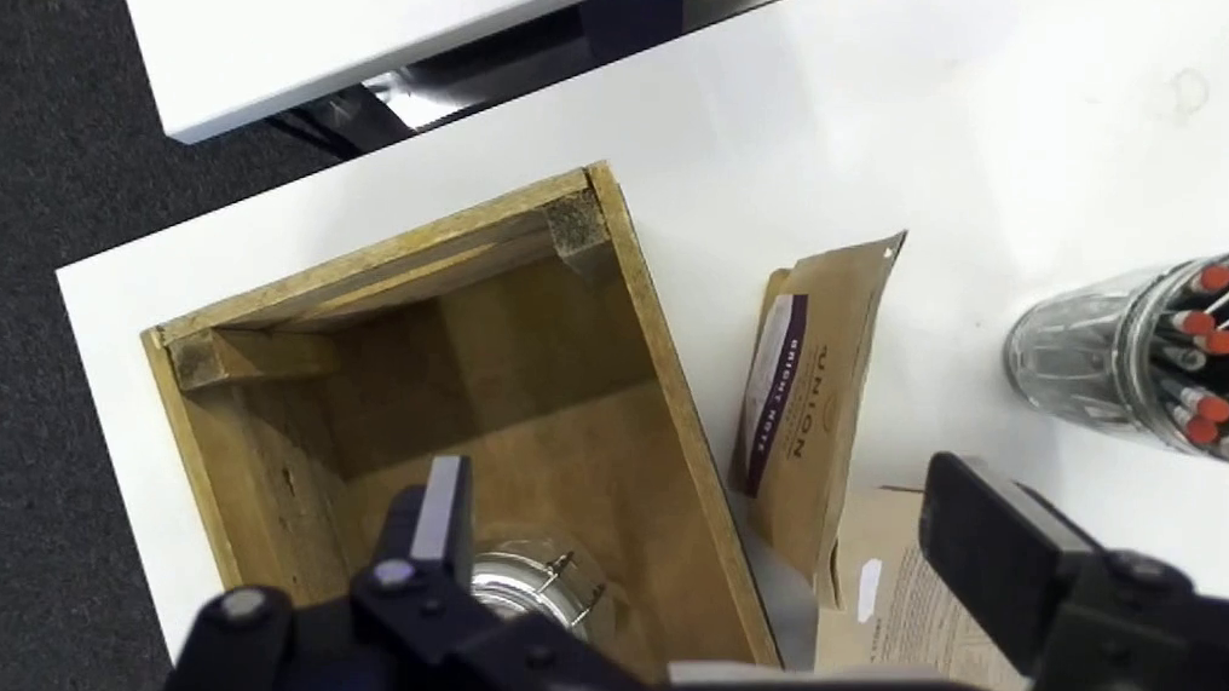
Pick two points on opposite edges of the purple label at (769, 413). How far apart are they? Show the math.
Actual size ≈ 9.5 cm
Endpoints: (745, 489), (806, 299)
Apparent size = √((806 - 745)² + (489 - 299)²) = 200 px
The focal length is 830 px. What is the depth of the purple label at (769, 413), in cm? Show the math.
Distance from the camera = focal length · actual size / apparent size = 830 · 9.5 / 200 = 39.4 cm
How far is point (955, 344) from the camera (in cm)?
44.4
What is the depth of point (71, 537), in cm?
138.2
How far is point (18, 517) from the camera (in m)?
1.40
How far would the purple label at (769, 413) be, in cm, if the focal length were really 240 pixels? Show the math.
Distance from the camera = focal length · actual size / apparent size = 240 · 9.5 / 200 = 11.4 cm
